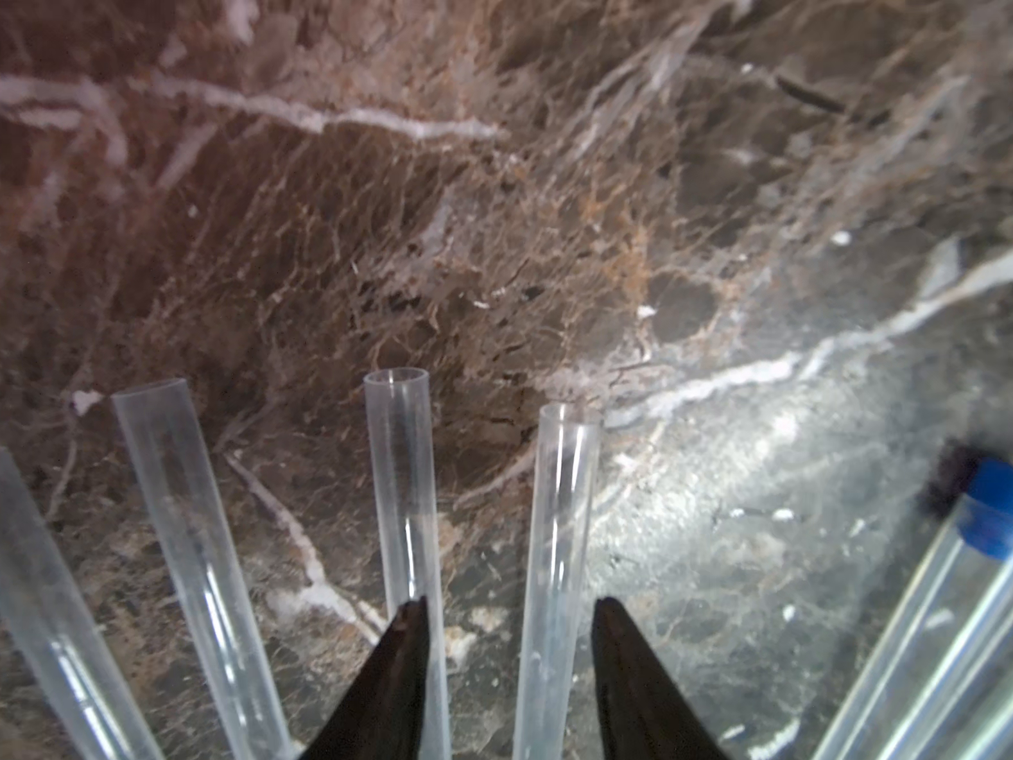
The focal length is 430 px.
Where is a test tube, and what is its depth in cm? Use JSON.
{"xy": [568, 437], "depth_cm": 11.4}
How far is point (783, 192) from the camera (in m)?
0.099
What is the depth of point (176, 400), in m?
0.114
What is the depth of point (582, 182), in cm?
10.1
